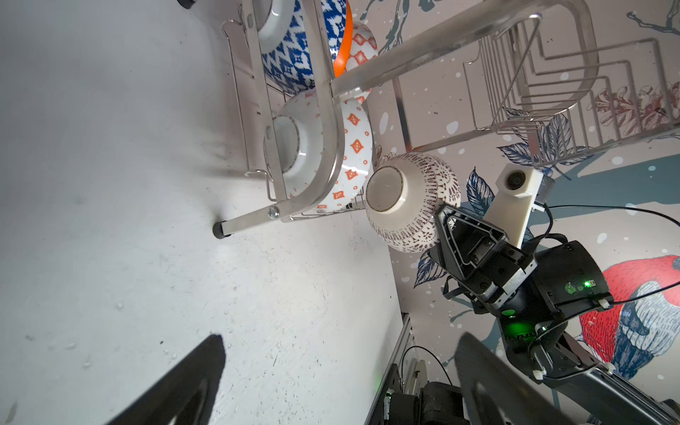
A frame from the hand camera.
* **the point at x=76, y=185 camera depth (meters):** 0.154
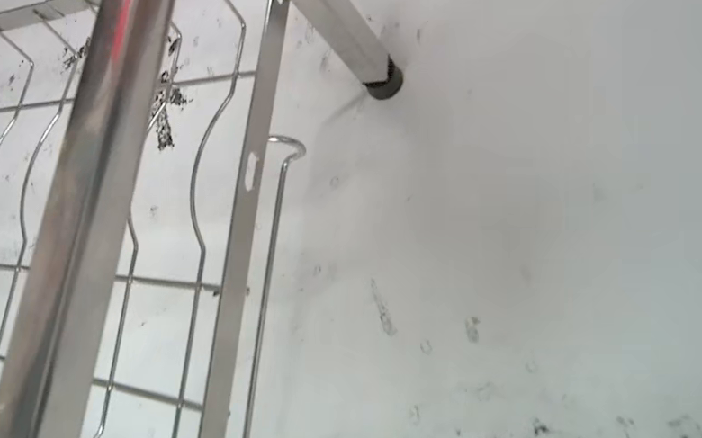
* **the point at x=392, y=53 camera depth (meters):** 0.270
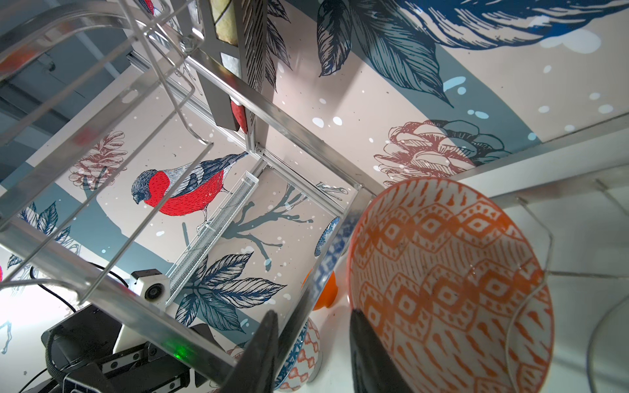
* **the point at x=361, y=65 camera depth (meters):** 0.344
